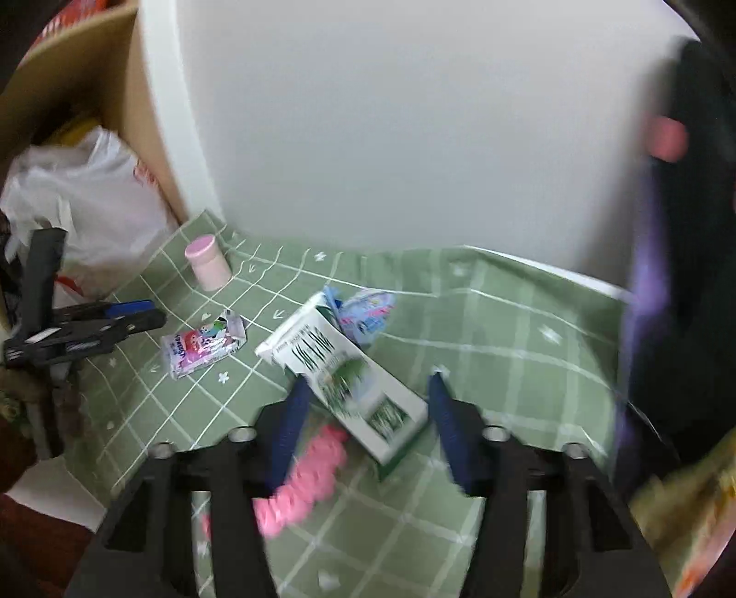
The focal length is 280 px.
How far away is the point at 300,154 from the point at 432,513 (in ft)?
1.20

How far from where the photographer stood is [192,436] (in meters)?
0.22

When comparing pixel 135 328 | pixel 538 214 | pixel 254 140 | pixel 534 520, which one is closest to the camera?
pixel 534 520

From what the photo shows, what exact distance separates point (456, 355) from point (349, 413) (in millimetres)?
101

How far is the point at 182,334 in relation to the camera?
0.28 m

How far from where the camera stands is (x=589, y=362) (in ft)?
0.58

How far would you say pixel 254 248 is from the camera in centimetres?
41.3

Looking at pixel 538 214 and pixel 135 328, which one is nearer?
pixel 135 328

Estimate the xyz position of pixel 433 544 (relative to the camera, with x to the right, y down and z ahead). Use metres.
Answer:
(0.048, 0.171, 0.150)

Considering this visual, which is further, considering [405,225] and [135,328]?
[405,225]

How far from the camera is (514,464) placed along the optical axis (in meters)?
0.06

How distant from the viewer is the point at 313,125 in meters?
0.25

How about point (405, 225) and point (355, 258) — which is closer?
point (405, 225)

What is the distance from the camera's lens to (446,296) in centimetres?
25.8

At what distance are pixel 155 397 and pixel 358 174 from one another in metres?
0.33

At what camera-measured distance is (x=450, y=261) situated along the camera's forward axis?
25.7 centimetres

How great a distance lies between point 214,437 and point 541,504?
0.28 meters

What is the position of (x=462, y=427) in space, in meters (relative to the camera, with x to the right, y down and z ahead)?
(0.030, 0.037, 0.082)

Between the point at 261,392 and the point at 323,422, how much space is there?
7.3 cm

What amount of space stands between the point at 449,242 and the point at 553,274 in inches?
4.41

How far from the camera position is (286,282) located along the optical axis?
358mm

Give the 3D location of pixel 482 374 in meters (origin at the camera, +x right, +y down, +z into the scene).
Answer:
(0.091, 0.051, 0.208)

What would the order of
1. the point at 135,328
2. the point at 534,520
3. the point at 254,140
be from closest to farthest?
1. the point at 534,520
2. the point at 135,328
3. the point at 254,140
